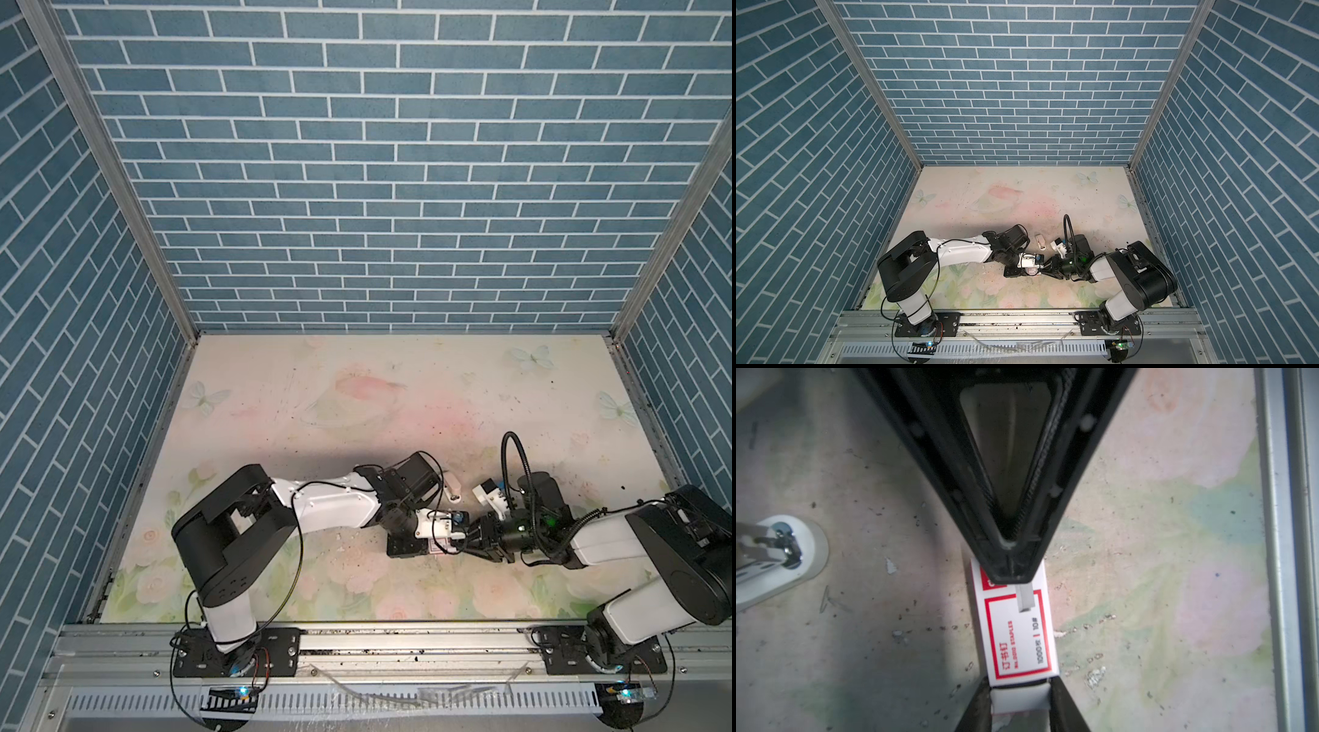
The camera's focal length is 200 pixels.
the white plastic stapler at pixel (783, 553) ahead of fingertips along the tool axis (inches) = 0.8
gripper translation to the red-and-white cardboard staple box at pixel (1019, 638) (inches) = right 0.0; up 1.0; forward 0.1
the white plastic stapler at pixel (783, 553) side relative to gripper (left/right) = left
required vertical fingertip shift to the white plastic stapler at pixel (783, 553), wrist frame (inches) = up 2.1
